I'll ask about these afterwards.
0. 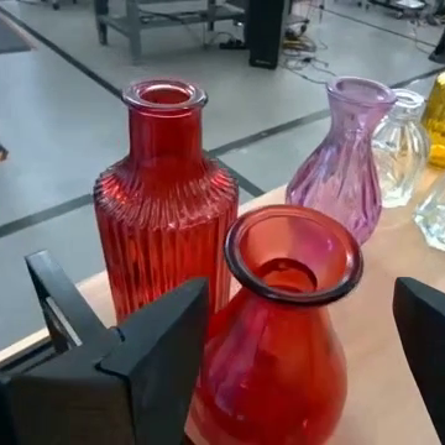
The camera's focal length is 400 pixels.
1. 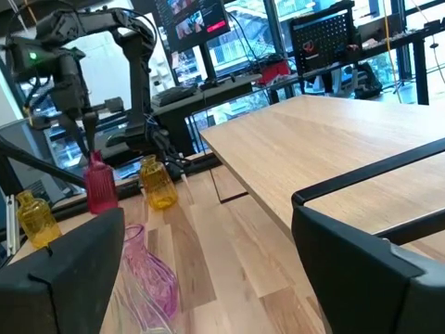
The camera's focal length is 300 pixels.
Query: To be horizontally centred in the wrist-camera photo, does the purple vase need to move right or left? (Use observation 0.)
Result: Left
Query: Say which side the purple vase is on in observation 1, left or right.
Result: Left
